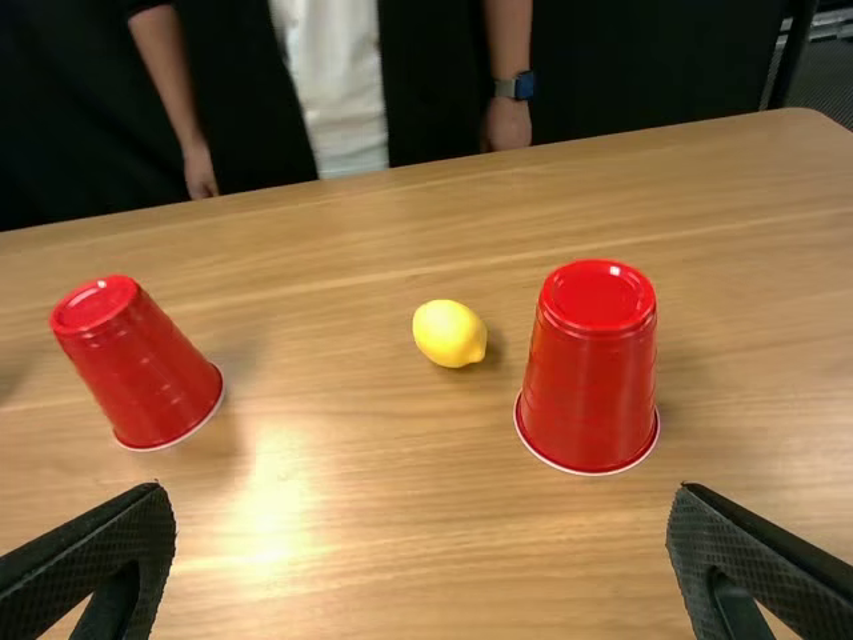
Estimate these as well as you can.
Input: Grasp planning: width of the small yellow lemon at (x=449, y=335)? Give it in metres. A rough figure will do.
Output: 0.06 metres
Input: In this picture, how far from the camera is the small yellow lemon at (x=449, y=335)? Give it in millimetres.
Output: 387 millimetres
